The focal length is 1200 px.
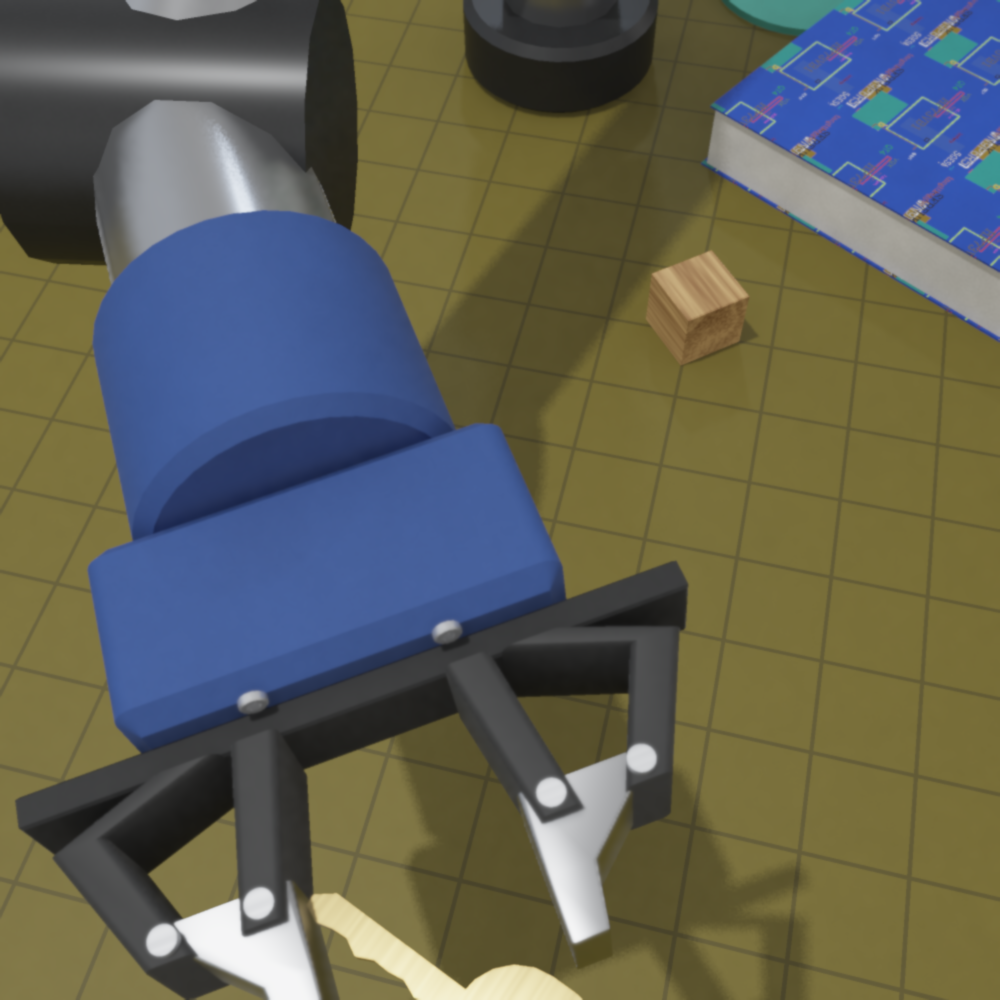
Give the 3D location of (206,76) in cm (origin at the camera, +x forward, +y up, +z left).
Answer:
(26.7, 9.4, 6.5)

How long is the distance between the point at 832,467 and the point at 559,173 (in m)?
0.186

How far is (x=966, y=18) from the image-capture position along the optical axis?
53.9 cm

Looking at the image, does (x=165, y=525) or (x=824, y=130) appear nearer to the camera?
(x=165, y=525)

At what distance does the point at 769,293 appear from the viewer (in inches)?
19.50

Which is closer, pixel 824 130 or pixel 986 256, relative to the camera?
pixel 986 256

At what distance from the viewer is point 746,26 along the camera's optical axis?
58.9 centimetres

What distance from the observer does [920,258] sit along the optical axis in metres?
0.483

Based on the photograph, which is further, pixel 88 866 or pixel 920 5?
pixel 920 5

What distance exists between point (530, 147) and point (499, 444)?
0.359m

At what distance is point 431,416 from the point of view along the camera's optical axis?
0.223m

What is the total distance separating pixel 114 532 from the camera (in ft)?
1.436

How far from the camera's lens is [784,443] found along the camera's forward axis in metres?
0.454

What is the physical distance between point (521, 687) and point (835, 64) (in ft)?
1.333

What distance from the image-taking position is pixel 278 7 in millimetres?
274

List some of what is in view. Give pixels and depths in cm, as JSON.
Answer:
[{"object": "block", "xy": [696, 307], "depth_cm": 45.6}]

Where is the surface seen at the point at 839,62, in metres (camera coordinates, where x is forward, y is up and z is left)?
(0.524, 0.190, -0.148)
